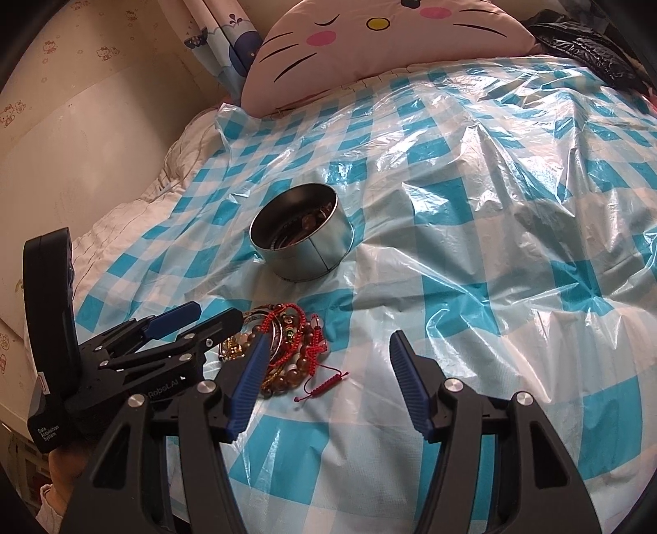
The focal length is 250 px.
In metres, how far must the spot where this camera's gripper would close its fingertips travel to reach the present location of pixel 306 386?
0.06

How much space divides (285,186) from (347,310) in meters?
0.23

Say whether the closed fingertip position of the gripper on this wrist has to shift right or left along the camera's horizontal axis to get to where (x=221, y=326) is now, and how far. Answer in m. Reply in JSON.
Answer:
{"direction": "left", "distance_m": 0.072}

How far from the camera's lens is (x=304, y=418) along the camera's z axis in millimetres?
143

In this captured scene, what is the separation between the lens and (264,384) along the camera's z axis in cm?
16.9

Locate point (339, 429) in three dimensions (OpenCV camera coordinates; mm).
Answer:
(6, 88, 126)

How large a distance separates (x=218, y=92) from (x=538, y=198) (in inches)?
53.10

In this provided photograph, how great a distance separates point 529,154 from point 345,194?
0.749ft

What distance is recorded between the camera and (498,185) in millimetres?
182

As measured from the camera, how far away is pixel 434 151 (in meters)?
0.26

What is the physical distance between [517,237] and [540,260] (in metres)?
0.03

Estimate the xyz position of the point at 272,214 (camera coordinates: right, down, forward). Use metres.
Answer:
(-0.065, -0.070, 0.276)

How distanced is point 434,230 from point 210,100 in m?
1.34

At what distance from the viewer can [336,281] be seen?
0.715 feet

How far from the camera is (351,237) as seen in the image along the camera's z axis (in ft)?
0.81

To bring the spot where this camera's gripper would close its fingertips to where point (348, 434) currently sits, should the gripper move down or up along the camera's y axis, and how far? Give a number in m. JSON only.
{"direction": "down", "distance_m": 0.052}

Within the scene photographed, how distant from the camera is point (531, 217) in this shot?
0.15m

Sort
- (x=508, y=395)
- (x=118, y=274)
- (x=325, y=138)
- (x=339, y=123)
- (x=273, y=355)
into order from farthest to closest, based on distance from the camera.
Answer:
(x=339, y=123) > (x=325, y=138) > (x=118, y=274) > (x=273, y=355) > (x=508, y=395)

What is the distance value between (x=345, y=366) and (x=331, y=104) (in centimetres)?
75.7

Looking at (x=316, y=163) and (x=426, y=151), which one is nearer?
(x=426, y=151)

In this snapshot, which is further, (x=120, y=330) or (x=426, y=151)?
(x=426, y=151)

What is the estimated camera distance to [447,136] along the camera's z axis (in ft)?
0.87

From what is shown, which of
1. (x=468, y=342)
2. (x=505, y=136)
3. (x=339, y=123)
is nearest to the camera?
(x=468, y=342)

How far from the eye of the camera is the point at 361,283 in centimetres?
20.3

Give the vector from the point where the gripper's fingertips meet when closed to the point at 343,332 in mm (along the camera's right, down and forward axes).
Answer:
(8, 5, 52)

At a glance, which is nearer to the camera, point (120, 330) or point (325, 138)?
point (120, 330)

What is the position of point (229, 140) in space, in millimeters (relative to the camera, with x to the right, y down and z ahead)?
(-306, -413, 649)
